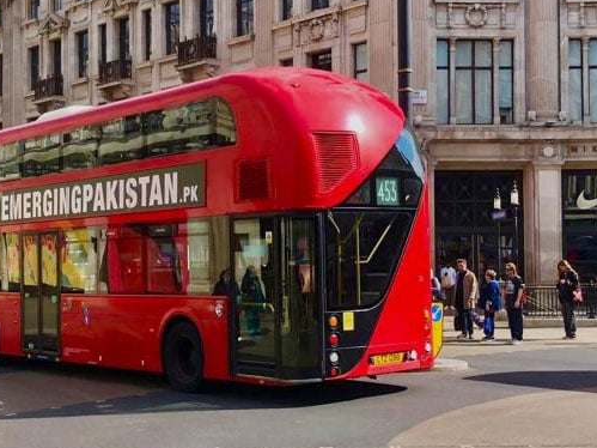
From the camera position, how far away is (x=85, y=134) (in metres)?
15.0

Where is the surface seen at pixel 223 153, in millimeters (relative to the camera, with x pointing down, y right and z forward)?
(-877, -944, 12419)

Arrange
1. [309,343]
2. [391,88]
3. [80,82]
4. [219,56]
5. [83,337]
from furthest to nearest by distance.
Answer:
[80,82] → [219,56] → [391,88] → [83,337] → [309,343]

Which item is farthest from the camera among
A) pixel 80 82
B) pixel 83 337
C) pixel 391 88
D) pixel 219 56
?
pixel 80 82

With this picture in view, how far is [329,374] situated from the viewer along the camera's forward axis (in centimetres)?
1156

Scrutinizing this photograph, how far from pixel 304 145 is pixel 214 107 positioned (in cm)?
169

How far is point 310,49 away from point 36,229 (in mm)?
20207

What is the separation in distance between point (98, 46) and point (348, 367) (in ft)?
115

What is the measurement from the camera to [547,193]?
32.4 metres

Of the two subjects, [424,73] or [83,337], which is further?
[424,73]

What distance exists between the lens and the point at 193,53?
125 feet

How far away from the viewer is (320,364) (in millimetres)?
11476

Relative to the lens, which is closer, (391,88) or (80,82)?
(391,88)

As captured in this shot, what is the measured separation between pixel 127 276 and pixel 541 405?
5950mm

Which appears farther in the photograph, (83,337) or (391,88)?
(391,88)

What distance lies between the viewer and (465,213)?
33.4m

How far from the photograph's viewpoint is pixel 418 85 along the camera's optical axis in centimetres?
3213

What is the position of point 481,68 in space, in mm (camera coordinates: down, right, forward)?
(-5080, 5999, 32750)

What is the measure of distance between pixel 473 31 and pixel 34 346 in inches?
816

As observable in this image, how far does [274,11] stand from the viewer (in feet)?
118

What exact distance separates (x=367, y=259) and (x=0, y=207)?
790cm

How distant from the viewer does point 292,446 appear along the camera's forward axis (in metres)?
9.45

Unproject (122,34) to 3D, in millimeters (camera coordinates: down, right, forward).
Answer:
(-8265, -7664, 43109)
